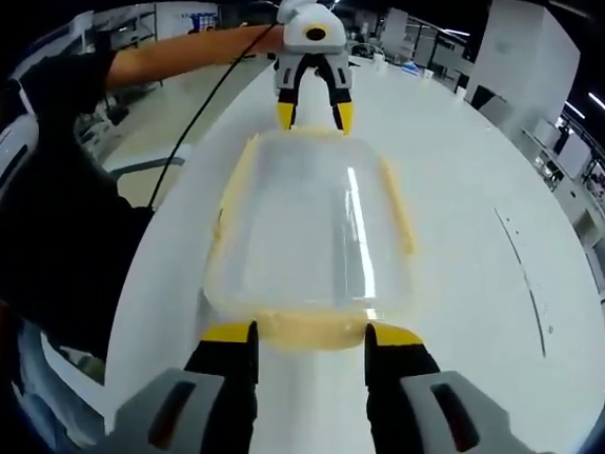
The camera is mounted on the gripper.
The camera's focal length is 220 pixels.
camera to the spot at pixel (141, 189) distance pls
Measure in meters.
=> 1.38 m.
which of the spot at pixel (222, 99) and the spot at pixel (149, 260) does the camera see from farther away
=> The spot at pixel (222, 99).
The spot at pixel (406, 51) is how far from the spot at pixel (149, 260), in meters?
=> 7.42 m.
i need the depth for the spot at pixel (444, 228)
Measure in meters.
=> 0.27 m.
